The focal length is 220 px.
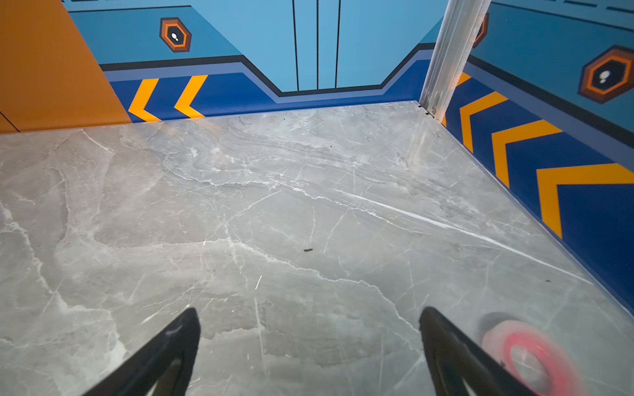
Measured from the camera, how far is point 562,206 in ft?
0.849

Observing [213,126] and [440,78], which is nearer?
[213,126]

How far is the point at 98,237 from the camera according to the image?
0.743 ft

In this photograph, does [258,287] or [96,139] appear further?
[96,139]

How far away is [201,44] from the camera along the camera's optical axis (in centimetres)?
35.9

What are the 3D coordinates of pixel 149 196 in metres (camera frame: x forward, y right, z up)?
(0.264, -0.190, -0.005)

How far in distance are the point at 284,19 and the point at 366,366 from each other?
42.6 centimetres

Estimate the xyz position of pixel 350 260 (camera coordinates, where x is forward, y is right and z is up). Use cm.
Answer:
(20.2, 3.6, -5.8)

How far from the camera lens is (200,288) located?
188mm

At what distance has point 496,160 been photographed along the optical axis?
0.337 m

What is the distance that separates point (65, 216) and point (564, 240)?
569mm

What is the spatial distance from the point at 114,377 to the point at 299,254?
153 mm

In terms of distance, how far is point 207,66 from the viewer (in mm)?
379

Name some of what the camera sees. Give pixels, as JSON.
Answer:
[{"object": "small red ring", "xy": [530, 357]}]

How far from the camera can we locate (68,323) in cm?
17.3

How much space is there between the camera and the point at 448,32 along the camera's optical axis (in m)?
0.370

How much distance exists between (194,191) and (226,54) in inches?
9.38

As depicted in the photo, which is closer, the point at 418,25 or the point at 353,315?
the point at 353,315
